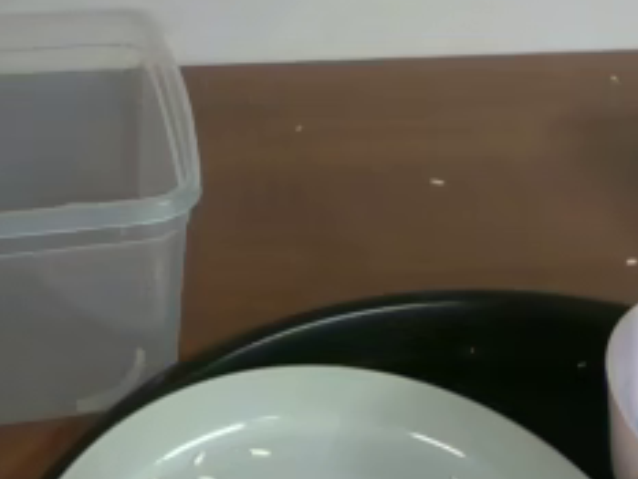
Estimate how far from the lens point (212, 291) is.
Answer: 40.4 cm
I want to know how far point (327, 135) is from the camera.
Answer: 53.6 cm
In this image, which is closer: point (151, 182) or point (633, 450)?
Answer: point (633, 450)
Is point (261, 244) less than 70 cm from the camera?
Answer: yes
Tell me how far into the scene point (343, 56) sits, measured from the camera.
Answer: 63.1 cm
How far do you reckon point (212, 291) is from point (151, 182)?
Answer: 5.7 cm
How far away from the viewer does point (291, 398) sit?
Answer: 32.3 cm
